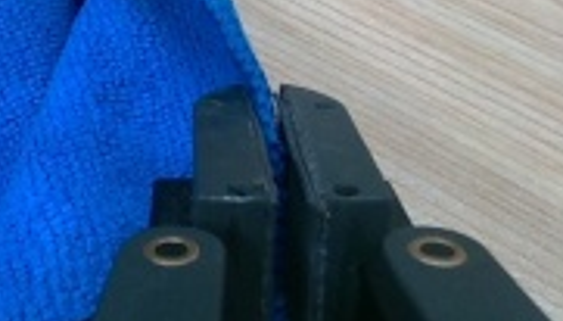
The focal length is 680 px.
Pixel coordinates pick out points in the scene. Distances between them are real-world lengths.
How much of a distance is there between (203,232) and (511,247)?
0.281ft

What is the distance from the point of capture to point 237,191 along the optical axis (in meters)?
0.077

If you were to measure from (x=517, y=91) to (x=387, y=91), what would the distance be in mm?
28

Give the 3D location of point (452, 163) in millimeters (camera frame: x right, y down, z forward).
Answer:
(35, 0, 147)

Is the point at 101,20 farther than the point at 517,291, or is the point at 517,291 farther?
the point at 101,20

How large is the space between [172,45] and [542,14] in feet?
0.309

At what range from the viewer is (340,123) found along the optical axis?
9.4cm

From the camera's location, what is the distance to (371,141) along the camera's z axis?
14.9cm

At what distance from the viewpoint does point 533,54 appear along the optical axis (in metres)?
0.160

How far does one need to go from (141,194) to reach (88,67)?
0.026m

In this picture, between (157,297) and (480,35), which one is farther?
(480,35)

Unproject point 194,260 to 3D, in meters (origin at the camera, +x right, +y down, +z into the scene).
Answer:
(-0.009, 0.010, 0.068)

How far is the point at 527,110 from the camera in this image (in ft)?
0.503

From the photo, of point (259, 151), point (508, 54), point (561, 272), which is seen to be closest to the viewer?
point (259, 151)

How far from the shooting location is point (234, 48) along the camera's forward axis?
11.0 centimetres

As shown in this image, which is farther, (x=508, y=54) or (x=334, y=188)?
(x=508, y=54)

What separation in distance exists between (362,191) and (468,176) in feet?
0.243

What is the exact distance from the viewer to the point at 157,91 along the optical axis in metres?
0.118

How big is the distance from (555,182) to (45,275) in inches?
4.05

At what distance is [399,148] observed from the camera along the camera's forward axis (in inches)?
5.87

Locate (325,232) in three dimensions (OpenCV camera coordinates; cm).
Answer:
(0.5, 0.8, 7.7)

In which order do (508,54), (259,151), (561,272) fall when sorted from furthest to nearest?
(508,54), (561,272), (259,151)

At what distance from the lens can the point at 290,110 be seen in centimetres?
9.8
